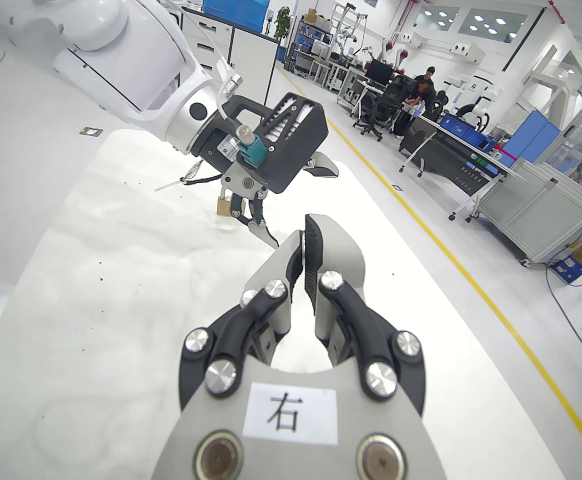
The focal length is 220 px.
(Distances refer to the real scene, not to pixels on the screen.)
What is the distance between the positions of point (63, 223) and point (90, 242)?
0.06m

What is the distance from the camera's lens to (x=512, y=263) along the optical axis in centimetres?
212.8

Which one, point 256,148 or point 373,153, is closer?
point 256,148

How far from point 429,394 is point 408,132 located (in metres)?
4.60

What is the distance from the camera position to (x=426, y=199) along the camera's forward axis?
266.1 cm

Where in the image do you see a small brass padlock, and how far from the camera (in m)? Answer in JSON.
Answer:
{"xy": [223, 206], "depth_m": 0.367}

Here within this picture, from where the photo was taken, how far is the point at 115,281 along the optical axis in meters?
0.24

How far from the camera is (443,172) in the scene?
2.80 m

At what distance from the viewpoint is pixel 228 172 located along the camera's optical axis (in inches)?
8.93

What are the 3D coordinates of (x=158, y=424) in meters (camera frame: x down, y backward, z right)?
(0.165, -0.162, -0.112)

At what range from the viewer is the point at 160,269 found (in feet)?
0.88

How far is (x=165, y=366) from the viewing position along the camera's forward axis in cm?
19.4

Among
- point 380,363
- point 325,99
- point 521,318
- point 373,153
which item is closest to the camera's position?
point 380,363

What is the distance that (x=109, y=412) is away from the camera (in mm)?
158

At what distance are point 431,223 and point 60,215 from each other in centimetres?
265.0

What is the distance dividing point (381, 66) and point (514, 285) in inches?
177.24

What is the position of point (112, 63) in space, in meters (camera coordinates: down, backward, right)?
(-0.134, -0.163, -0.150)

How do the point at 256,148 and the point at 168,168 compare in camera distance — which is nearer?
the point at 256,148
